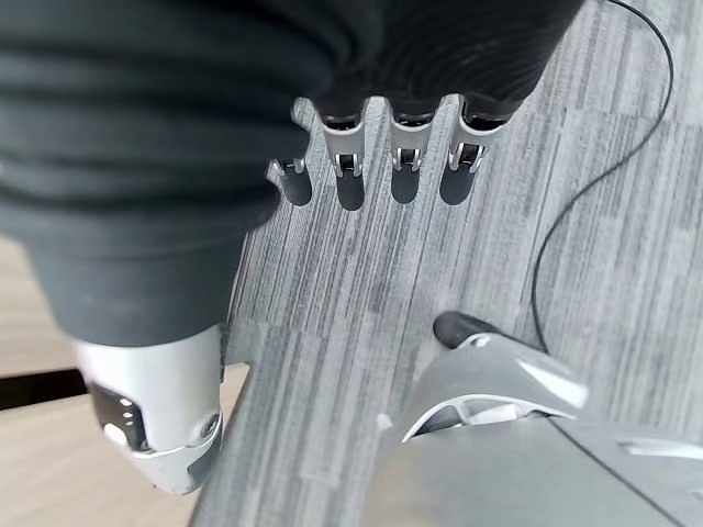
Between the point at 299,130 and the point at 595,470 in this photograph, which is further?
the point at 595,470

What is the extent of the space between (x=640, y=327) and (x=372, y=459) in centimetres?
47.1

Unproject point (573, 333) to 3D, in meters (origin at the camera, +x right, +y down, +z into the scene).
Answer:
(0.375, 0.084, 0.548)

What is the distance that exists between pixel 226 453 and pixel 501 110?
0.722m

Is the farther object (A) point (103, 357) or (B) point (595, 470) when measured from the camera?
(B) point (595, 470)

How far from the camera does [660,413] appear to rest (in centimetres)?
51.2

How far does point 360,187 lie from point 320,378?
0.513 m

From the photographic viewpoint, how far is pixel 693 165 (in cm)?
54.0

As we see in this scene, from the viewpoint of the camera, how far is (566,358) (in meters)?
0.547

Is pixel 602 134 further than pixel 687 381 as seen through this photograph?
Yes

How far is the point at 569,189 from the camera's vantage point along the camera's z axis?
1.880ft

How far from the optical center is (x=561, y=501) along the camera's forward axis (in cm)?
13.8

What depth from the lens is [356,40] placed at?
6.2cm

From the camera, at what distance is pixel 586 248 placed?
1.833 ft

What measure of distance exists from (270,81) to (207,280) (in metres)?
0.035

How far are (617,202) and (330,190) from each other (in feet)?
1.562

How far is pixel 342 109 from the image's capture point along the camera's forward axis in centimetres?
9.9

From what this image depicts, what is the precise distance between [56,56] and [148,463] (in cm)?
8.9

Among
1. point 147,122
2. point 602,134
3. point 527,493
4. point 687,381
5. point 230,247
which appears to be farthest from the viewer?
point 602,134

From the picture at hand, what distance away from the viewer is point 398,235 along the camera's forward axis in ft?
2.045

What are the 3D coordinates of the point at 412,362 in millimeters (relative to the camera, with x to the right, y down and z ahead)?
(133, 143, 599)

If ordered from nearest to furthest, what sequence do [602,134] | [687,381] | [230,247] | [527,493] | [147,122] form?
[147,122]
[230,247]
[527,493]
[687,381]
[602,134]

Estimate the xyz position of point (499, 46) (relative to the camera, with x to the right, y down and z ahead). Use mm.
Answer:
(32, -45, 68)
